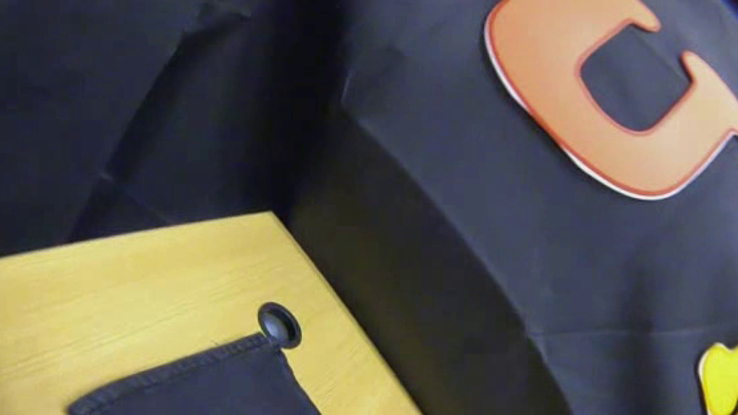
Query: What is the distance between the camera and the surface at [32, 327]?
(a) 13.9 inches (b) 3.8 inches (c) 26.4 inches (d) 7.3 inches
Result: (d)
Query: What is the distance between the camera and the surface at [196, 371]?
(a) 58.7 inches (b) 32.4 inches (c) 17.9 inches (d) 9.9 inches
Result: (d)
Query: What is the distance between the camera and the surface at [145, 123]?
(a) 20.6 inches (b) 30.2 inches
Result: (a)
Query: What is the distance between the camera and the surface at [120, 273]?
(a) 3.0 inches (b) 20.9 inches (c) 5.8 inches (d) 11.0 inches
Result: (d)
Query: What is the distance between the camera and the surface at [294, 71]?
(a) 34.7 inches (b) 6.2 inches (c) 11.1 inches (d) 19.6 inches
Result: (d)
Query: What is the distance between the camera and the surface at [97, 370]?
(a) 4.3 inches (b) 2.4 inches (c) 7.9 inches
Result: (c)
